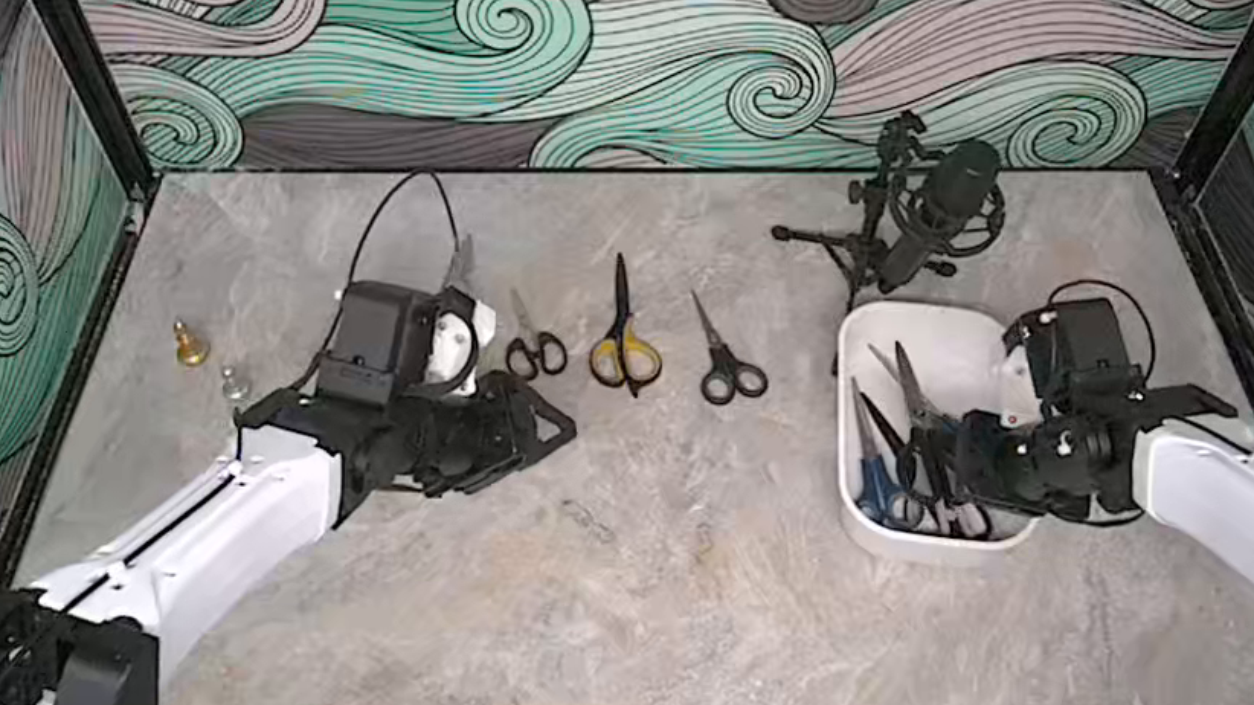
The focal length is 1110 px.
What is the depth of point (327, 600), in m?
0.920
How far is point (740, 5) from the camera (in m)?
1.143
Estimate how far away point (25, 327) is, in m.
1.054
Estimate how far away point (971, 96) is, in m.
1.212
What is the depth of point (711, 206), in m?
1.215
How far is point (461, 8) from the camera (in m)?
1.123
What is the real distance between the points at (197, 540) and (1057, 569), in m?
0.718
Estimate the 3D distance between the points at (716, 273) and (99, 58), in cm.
67.8
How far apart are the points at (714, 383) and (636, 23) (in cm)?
37.3
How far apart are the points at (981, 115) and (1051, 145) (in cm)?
9.9
